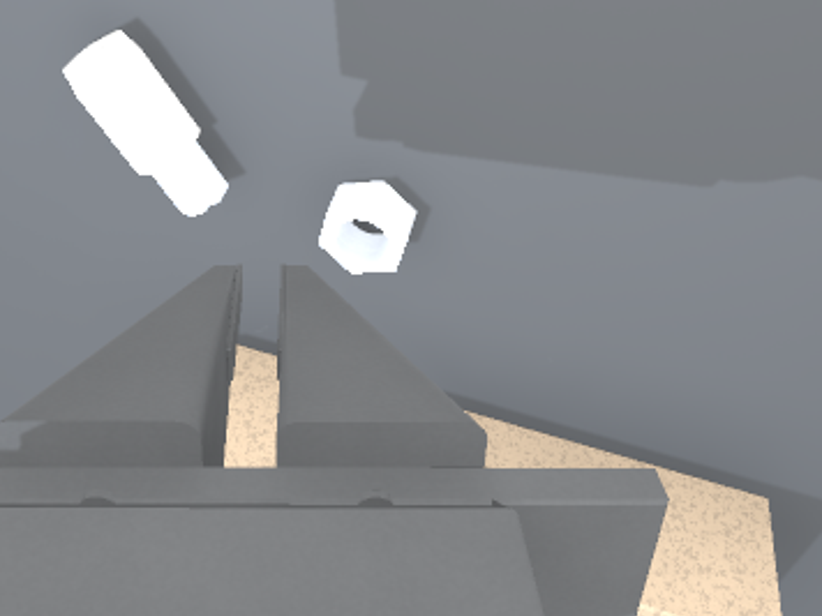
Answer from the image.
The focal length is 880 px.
The TCP, moving up or down in the tool frame to center on the plug located at (146,121), needs to go 16 mm up.
Depth-wise, along the approach, pixel (684,370) lies in front of the fingers by 24 mm.
The approach-axis offset between the TCP and the plug located at (146,121) is 38 mm.
